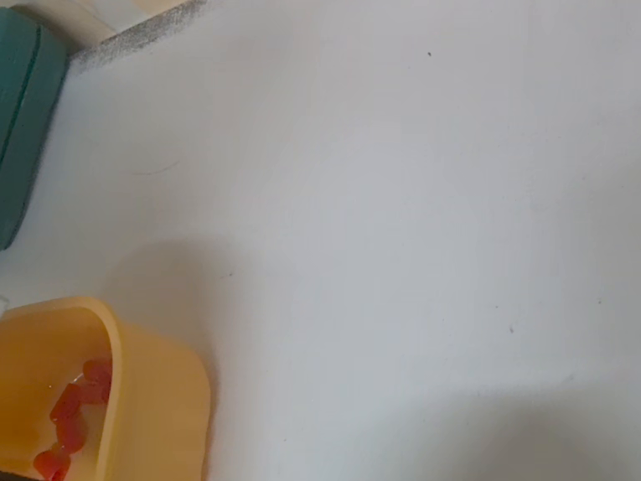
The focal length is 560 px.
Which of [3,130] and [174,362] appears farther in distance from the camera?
[3,130]

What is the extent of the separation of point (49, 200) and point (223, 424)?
0.28 metres

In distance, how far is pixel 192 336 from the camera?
37.0 cm

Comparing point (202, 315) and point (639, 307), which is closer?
point (639, 307)

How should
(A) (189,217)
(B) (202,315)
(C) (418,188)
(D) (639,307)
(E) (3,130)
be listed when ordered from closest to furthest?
(D) (639,307)
(C) (418,188)
(B) (202,315)
(A) (189,217)
(E) (3,130)

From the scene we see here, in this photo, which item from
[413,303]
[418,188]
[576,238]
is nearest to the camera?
[576,238]

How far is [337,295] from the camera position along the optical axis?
0.31 meters

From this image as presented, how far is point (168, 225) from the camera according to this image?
1.384ft

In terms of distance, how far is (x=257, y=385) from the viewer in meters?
0.32

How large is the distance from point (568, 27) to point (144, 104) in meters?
0.34

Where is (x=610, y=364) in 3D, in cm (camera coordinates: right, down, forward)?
(11.7, 4.7, 20.7)

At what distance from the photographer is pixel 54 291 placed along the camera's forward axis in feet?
1.57

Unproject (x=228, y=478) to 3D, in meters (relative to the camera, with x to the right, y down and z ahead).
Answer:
(-0.044, 0.117, 0.315)

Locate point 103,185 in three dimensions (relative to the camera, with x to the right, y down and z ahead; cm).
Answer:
(-15.6, -3.8, 48.8)

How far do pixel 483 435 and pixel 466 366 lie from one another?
0.03 meters

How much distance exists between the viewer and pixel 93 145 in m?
0.52

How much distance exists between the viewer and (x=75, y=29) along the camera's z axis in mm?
584

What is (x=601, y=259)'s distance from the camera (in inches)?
8.77

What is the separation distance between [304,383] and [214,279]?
101 mm

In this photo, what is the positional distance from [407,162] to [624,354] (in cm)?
15.3

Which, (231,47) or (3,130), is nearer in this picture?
(231,47)

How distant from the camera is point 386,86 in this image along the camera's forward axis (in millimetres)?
339

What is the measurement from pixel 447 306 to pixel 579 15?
0.511 feet
